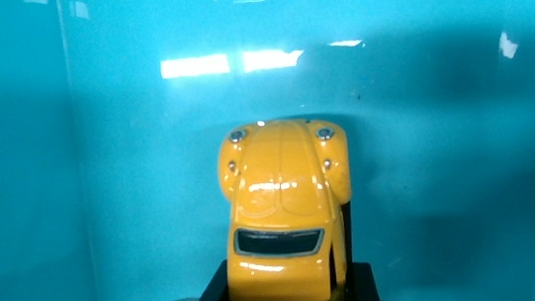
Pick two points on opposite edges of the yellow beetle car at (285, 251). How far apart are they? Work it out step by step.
Physical span ≈ 4.1 cm
Edges: (227, 256), (346, 246)
Span in the image = √((346 - 227)² + (256 - 246)²) = 119 px
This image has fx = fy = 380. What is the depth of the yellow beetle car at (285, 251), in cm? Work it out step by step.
Depth = focal length × physical span / span in the image = 380 × 4.1 / 119 = 13.1 cm
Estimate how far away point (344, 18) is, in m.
0.16
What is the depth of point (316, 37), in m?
0.16
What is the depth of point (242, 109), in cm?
17.2
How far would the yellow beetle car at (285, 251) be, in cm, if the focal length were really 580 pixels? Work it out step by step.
Depth = focal length × physical span / span in the image = 580 × 4.1 / 119 = 20.0 cm
